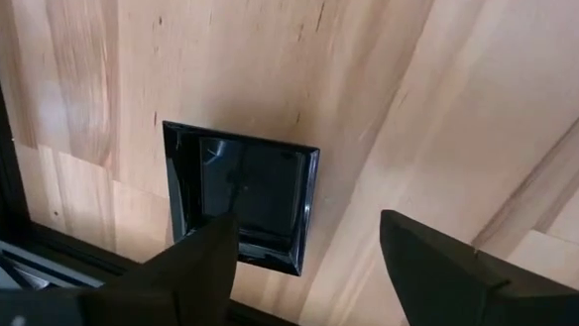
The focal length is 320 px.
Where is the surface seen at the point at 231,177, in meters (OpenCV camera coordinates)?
(-0.025, 0.006, 0.135)

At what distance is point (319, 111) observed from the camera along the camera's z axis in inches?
4.84

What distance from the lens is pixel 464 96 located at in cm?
10.9

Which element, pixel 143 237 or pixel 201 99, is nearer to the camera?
pixel 201 99

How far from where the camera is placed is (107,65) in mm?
137

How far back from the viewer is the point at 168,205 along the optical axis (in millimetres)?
163

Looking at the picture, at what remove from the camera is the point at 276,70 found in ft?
0.40

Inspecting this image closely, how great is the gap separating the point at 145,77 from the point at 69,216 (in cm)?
11.0

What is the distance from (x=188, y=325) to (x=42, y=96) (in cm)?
14.9

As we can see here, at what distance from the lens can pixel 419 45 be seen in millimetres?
106

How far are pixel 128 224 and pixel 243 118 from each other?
0.325 feet

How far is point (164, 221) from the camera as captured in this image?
0.17 meters

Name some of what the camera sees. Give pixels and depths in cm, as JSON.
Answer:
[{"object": "small shiny black square plate", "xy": [239, 205], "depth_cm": 13.9}]

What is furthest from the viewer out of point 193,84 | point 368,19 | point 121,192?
point 121,192

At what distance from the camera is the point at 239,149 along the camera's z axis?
0.13 metres

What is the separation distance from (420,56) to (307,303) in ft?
0.42

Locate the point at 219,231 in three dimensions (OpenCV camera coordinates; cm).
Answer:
(-1.9, 1.9, 8.6)
